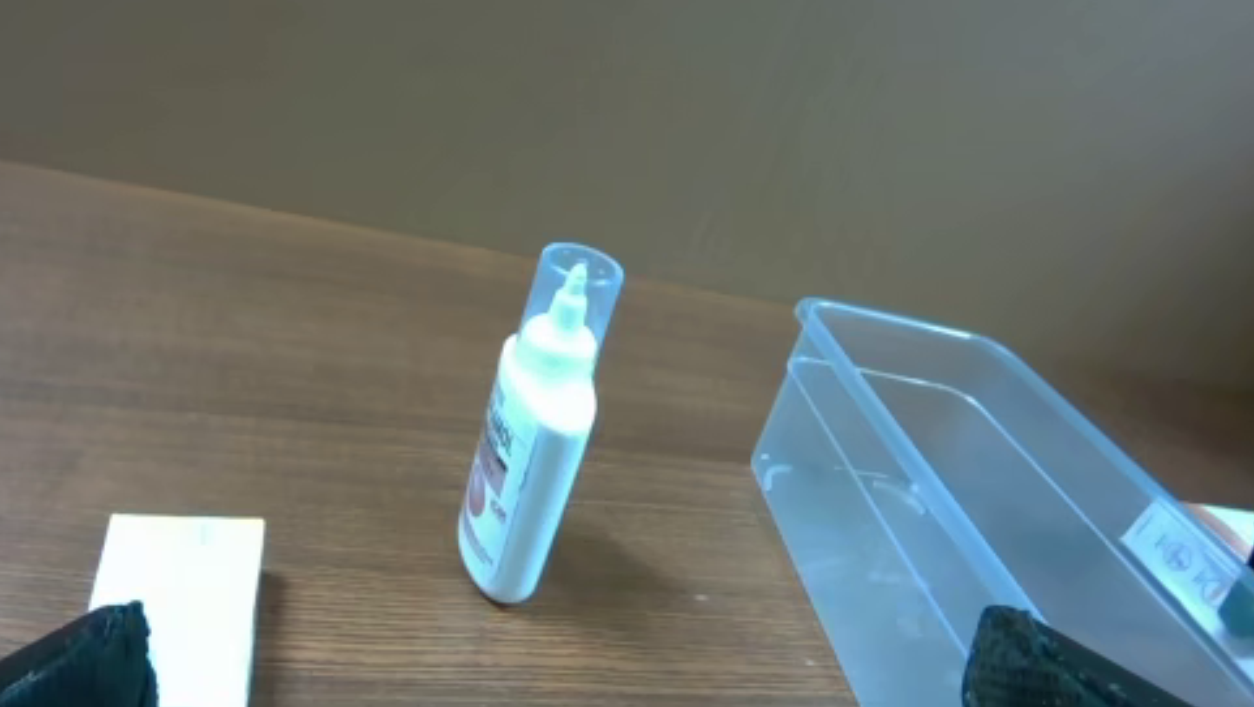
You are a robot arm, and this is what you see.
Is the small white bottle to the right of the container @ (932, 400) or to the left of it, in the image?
left
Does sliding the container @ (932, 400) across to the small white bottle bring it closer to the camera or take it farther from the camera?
closer
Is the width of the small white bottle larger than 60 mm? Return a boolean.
false
